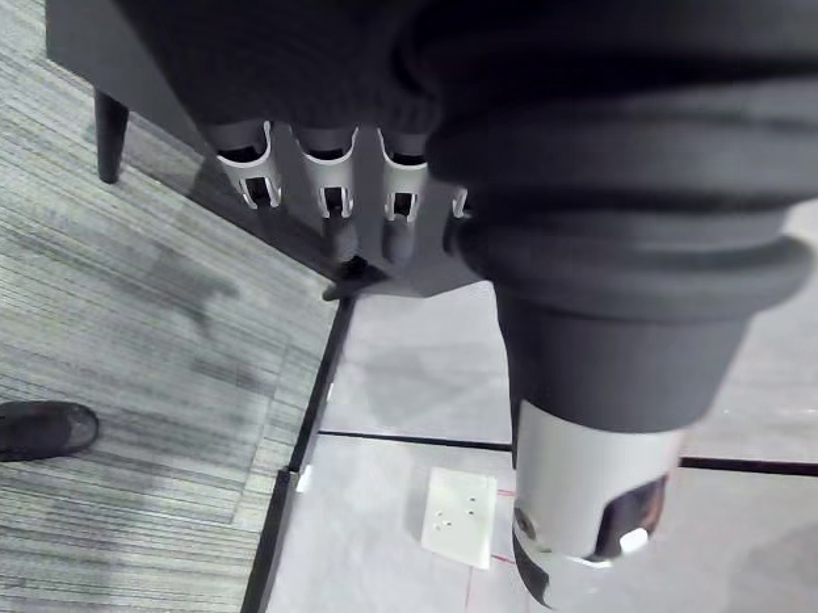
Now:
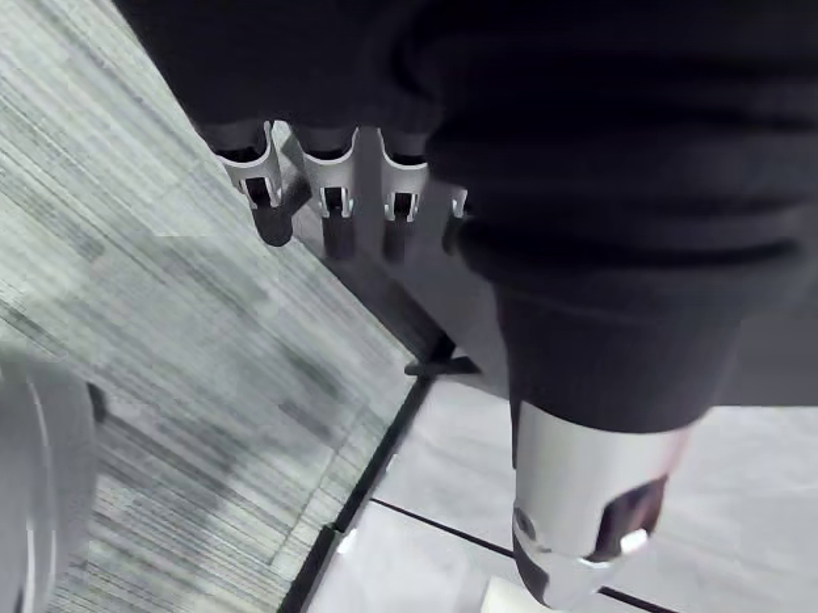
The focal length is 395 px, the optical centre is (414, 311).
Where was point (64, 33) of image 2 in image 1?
out of view
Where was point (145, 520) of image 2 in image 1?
[73, 521]
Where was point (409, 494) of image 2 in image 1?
[350, 416]
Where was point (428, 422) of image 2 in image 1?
[363, 344]
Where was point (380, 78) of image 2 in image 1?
on the gripper
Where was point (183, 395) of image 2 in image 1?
[66, 386]
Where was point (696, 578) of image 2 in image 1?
hidden
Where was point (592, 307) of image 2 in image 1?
on the gripper
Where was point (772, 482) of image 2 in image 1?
hidden
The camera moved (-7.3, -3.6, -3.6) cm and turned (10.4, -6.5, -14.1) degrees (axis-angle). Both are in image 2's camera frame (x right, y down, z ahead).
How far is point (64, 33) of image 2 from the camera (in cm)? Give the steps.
In image 1: out of view, so can't triangulate
Depth ≈ 53.9 cm
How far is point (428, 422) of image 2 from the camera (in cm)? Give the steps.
In image 1: (363, 344)
Lens distortion: small
Corrected for the turn = (363, 344) rotated by (-10.4, 6.5, 14.1) degrees = (391, 408)
Disparity in x = 391 - 428 = -37 px
Pixels from centre = 391 - 414 = -23 px
Depth = (focal length × move right - pixels from centre × move ahead) / disparity = (395 × (-7.3) - (-23) × (-3.6)) / (-37) = (-2883.5 - 82.8) / (-37) = -2966.3 / (-37) = 80.2 cm
